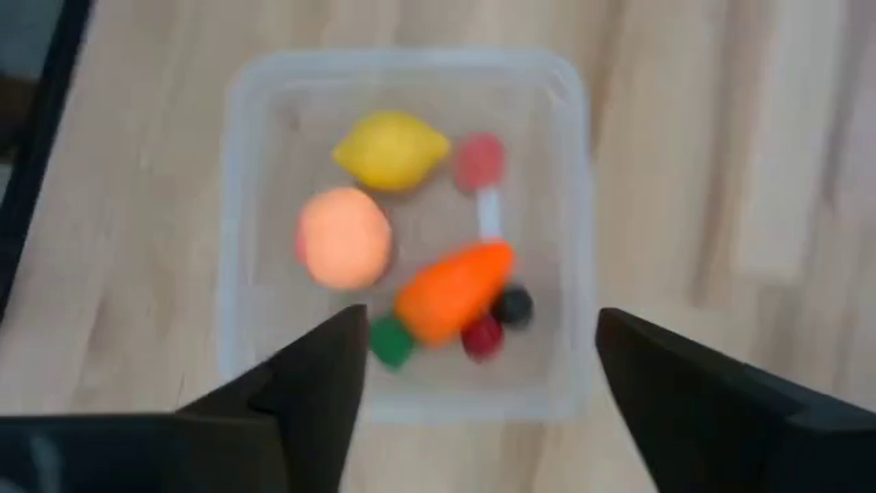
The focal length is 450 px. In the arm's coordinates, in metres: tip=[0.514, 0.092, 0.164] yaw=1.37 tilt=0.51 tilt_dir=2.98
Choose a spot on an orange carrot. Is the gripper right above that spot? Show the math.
Orange carrot: pixel (452, 292)
Spot straight below the gripper: (463, 323)
Error right in the image ≈ -0.005 m
Error up in the image ≈ 0.015 m
Image right, in the arm's axes = (cos(yaw), sin(yaw)) = (cos(1.37), sin(1.37)) = (0.199, 0.980)
Image up, in the arm's axes = (-sin(yaw), cos(yaw)) = (-0.980, 0.199)
Move = error right × image right + error up × image up = -0.005 × (0.199, 0.980) + 0.015 × (-0.980, 0.199) = (-0.016, -0.002) m
New position = tip + move = (0.514, 0.092) + (-0.016, -0.002) = (0.498, 0.090) m
Length of the move = √((-0.016)² + (-0.002)²) = 0.016 m
Lined up (within 0.02 m)? 0.016 < 0.02, so yes
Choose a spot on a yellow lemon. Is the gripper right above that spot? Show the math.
Yellow lemon: pixel (390, 149)
Spot straight below the gripper: (463, 323)
Error right in the image ≈ -0.037 m
Error up in the image ≈ 0.087 m
Image right, in the arm's axes = (cos(yaw), sin(yaw)) = (cos(1.37), sin(1.37)) = (0.199, 0.980)
Image up, in the arm's axes = (-sin(yaw), cos(yaw)) = (-0.980, 0.199)
Move = error right × image right + error up × image up = -0.037 × (0.199, 0.980) + 0.087 × (-0.980, 0.199) = (-0.093, -0.019) m
New position = tip + move = (0.514, 0.092) + (-0.093, -0.019) = (0.421, 0.073) m
Length of the move = √((-0.093)² + (-0.019)²) = 0.095 m
Lined up (within 0.02 m)? 0.095 ≥ 0.02, so no
